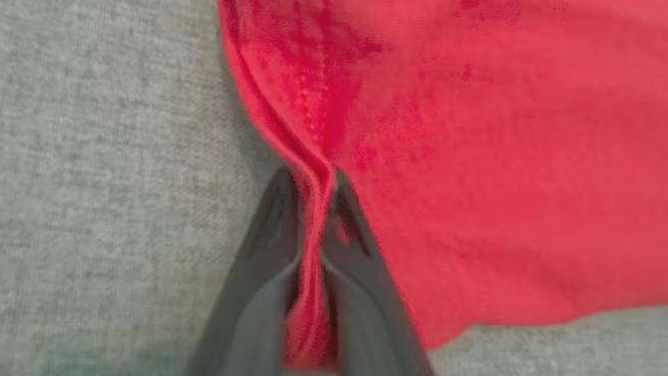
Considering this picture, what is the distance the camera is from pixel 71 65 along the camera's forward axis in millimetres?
83

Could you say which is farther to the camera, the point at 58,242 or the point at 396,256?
the point at 396,256

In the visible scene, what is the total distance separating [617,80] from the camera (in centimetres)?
13.4

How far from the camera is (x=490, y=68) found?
12.2cm

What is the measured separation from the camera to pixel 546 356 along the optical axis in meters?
0.103

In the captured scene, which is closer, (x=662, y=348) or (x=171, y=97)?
(x=171, y=97)

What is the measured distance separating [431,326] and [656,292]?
60mm

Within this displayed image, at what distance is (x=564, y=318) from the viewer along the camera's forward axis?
0.355 ft

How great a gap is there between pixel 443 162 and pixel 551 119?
0.034 metres

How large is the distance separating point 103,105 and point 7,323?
0.125 feet

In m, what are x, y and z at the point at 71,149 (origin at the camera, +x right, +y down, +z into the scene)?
(-0.044, -0.006, 0.080)

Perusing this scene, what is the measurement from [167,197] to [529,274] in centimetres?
7.7

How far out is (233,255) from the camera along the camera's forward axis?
3.38 inches

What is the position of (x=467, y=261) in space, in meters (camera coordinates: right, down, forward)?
(0.027, 0.015, 0.105)

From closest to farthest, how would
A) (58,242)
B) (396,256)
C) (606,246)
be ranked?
(58,242), (396,256), (606,246)

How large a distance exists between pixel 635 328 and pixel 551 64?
0.064 metres

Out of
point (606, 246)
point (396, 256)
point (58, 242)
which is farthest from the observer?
point (606, 246)

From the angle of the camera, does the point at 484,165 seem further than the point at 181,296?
Yes

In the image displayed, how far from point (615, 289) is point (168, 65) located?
107 millimetres

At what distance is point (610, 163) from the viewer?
0.129 m

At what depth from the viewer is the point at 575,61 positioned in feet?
0.430

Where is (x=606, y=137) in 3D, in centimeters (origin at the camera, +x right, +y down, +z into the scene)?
(6.9, -1.3, 13.0)

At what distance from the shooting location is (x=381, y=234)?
0.329 ft
